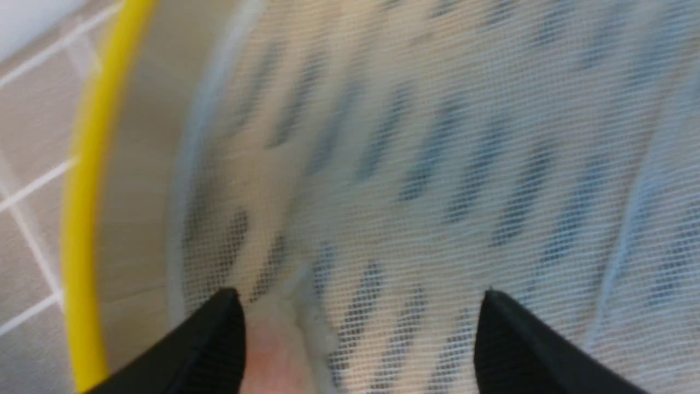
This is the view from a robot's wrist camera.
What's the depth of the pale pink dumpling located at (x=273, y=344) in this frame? 13.9 cm
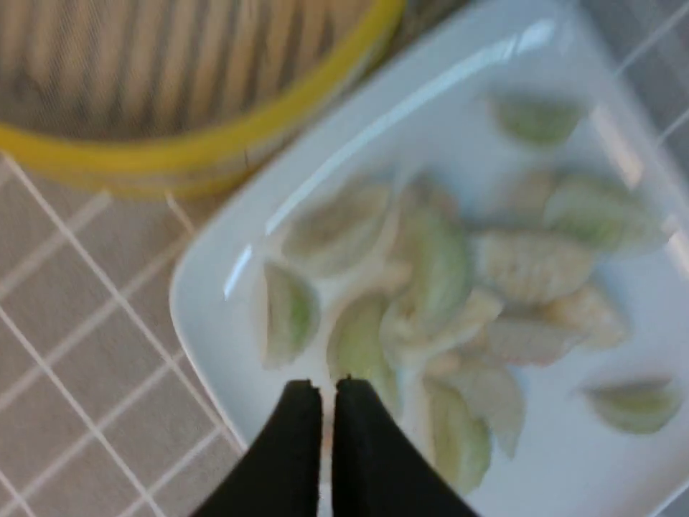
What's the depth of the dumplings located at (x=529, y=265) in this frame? 30.4 cm
